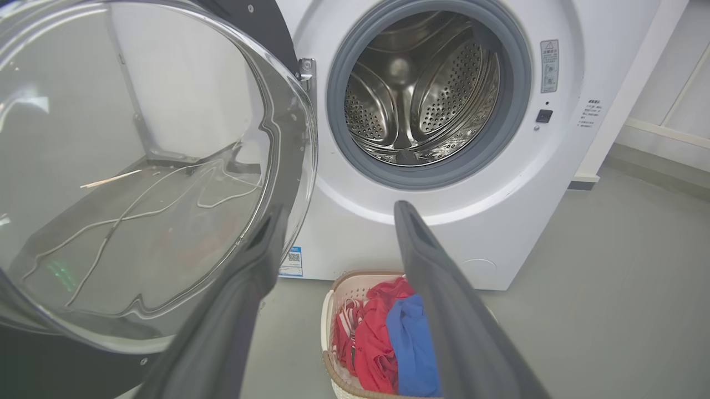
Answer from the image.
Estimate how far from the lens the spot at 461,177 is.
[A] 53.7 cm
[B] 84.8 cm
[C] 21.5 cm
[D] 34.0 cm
A
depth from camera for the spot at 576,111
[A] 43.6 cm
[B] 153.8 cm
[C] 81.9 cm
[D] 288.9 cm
A
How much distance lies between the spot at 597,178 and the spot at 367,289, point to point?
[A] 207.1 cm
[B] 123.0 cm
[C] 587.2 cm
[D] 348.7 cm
B
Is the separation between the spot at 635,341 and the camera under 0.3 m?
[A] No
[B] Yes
A
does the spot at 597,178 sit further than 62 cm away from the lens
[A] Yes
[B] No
A
